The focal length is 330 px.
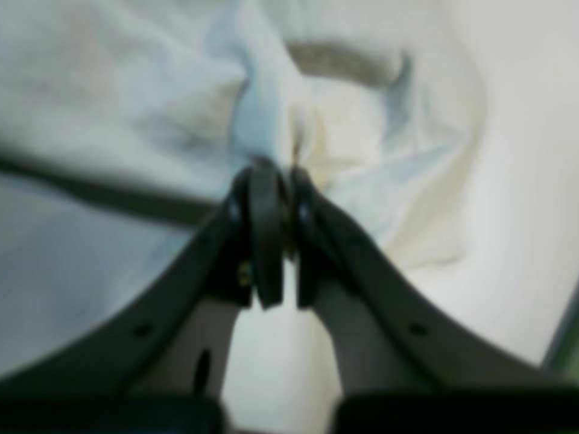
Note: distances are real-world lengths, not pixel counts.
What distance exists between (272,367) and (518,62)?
0.603 feet

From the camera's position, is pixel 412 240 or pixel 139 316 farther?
pixel 412 240

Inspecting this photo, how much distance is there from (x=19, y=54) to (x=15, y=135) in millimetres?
29

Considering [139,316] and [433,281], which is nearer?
[139,316]

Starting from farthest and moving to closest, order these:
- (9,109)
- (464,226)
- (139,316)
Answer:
(464,226) > (9,109) > (139,316)

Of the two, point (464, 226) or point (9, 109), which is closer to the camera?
point (9, 109)

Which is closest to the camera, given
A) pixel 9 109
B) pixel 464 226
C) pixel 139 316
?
pixel 139 316

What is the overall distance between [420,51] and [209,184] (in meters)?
0.106

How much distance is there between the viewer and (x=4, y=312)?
0.463ft

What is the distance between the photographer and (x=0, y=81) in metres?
0.117

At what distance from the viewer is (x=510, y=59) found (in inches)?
5.71

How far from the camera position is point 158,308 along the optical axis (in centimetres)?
6.3

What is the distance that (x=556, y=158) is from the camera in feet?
0.533

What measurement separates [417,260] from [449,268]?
0.024m

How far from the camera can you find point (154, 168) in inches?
4.93

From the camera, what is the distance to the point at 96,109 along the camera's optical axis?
0.396 ft

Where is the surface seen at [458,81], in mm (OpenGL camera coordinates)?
(74, 60, -147)

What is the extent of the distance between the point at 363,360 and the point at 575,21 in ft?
0.575

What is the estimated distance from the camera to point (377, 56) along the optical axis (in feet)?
0.455

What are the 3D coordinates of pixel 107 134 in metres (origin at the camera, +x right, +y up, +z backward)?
(-0.068, 0.031, -0.122)

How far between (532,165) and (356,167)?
0.298 feet

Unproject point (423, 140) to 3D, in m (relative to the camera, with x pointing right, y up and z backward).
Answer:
(0.059, 0.034, -0.147)

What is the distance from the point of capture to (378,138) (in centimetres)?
14.3
